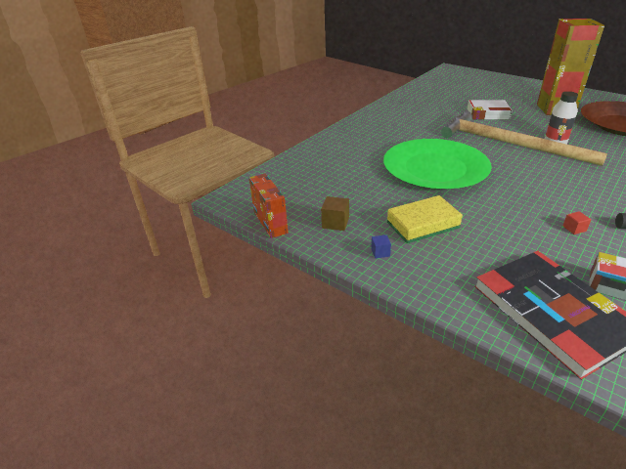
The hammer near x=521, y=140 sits 0.93 m from the camera.
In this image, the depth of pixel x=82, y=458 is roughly 1.26 m.
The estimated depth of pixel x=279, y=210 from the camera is 0.70 m.
